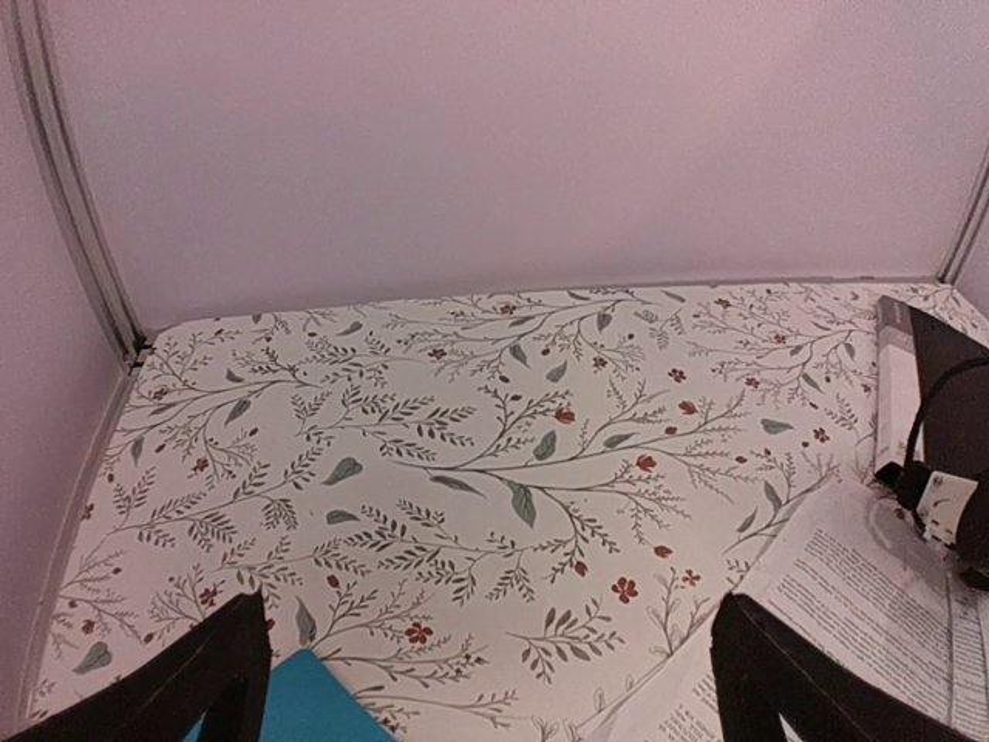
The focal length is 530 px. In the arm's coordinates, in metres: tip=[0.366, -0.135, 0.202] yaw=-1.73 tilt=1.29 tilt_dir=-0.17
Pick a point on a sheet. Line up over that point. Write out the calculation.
Sheet: pixel (492, 501)
Where the gripper would land: below the image
Error right in the image ≈ 0.007 m
Error up in the image ≈ 0.164 m
Image right, in the arm's axes = (cos(yaw), sin(yaw)) = (cos(-1.73), sin(-1.73)) = (-0.159, -0.987)
Image up, in the arm's axes = (-sin(yaw), cos(yaw)) = (0.987, -0.159)
Move = error right * image right + error up * image up = 0.007 * (-0.159, -0.987) + 0.164 * (0.987, -0.159) = (0.161, -0.033) m
New position = tip + move = (0.366, -0.135) + (0.161, -0.033) = (0.527, -0.168) m
Length of the move = sqrt(0.161^2 + (-0.033)^2) = 0.164 m
Lined up already (within 0.02 m)? 0.164 >= 0.02, so no
